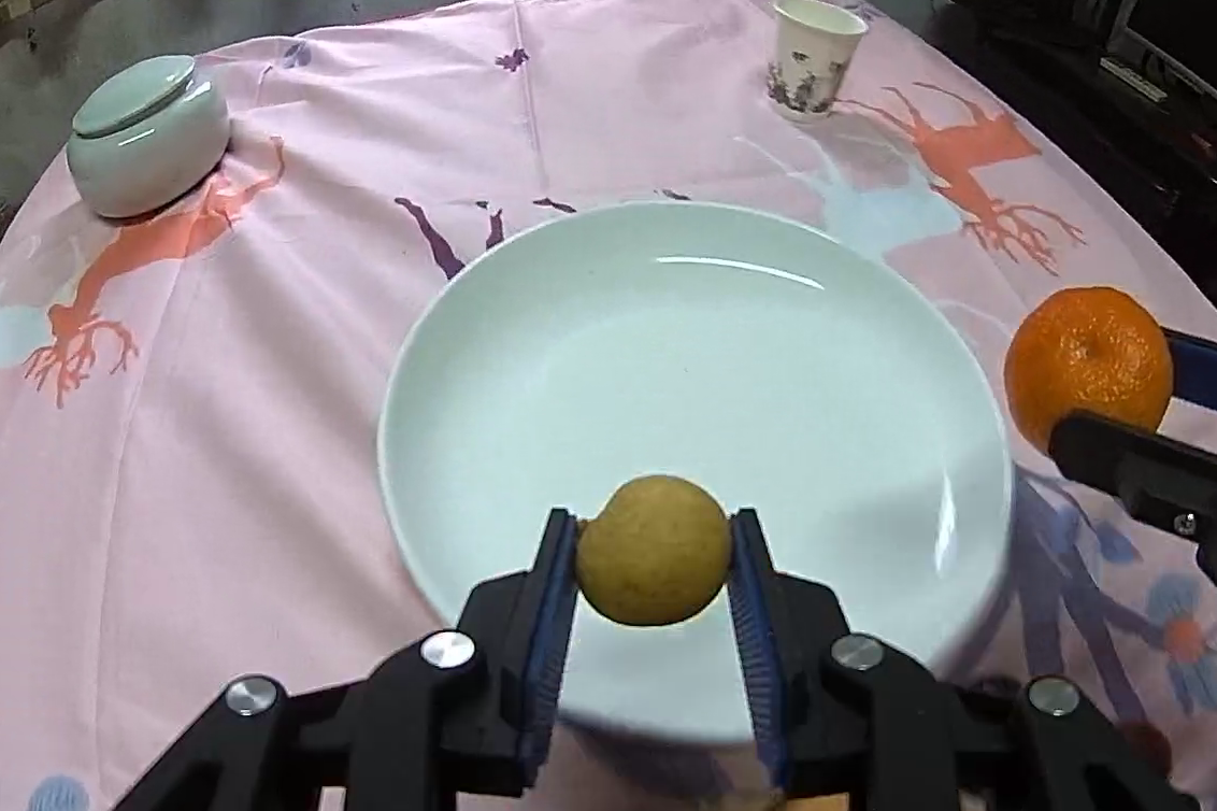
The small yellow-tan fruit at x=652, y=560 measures 27 mm across.
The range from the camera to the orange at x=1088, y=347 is 128 mm.
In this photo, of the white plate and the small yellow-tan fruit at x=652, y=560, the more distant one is the white plate.
